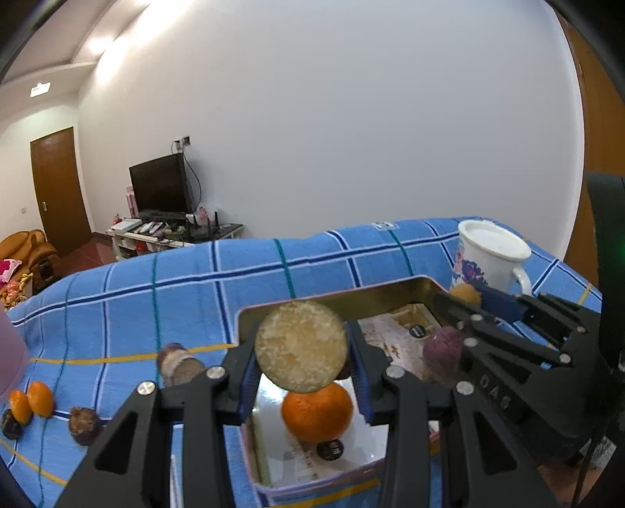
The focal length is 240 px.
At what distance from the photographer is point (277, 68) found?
953 millimetres

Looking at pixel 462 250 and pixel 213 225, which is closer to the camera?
pixel 462 250

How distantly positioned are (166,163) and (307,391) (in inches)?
70.67

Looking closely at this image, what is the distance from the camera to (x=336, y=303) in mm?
223

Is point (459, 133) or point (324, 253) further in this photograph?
point (459, 133)

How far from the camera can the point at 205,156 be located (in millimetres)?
1388

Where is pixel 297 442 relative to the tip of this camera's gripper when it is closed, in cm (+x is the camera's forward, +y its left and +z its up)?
(0.6, 0.6, -8.9)

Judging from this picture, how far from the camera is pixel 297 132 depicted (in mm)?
1109

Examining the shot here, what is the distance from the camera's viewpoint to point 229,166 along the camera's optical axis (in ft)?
4.459

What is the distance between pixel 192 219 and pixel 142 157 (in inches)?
41.12

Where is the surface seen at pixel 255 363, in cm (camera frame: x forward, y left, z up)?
(8.9, 2.0, -3.8)

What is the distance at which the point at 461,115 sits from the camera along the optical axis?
744 mm

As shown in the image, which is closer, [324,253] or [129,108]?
[324,253]

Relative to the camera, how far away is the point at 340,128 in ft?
3.347

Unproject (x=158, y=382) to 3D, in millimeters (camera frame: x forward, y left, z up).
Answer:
(174, 139, -108)

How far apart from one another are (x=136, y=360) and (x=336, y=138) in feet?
3.873

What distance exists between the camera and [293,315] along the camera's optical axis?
93 millimetres

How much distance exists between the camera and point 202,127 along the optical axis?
129.1cm

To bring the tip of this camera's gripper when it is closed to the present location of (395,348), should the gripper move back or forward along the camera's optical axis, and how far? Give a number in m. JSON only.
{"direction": "forward", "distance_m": 0.079}

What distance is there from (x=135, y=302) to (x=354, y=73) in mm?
1230

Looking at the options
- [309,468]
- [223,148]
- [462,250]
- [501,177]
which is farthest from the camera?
[223,148]

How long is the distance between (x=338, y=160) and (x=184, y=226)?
1054 mm

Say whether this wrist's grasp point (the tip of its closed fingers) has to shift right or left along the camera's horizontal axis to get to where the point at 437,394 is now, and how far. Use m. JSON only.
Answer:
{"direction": "right", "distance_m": 0.047}

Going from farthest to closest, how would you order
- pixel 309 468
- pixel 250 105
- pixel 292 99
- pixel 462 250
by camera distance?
pixel 250 105, pixel 292 99, pixel 462 250, pixel 309 468

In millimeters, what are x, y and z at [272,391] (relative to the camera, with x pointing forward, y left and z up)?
(176, 27, -101)

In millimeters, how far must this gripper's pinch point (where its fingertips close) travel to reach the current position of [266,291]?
131

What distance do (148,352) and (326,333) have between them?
0.706ft
